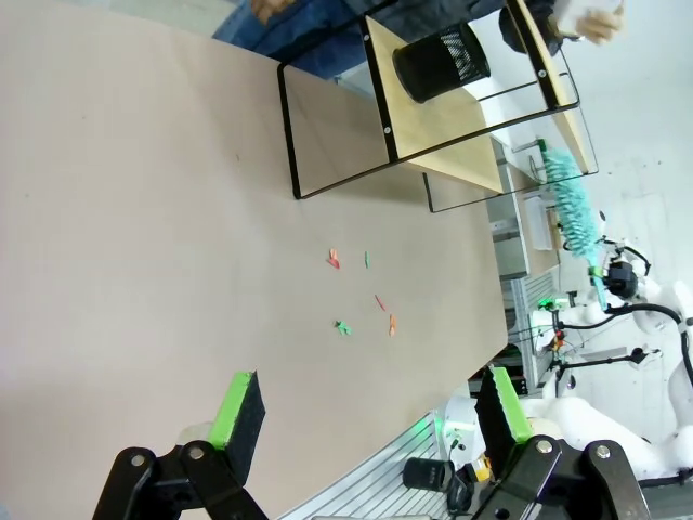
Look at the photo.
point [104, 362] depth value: 28.8 cm
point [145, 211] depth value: 34.2 cm
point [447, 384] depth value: 76.2 cm
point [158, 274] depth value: 34.5 cm
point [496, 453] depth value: 11.2 cm
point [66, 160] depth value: 28.1 cm
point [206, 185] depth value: 40.1 cm
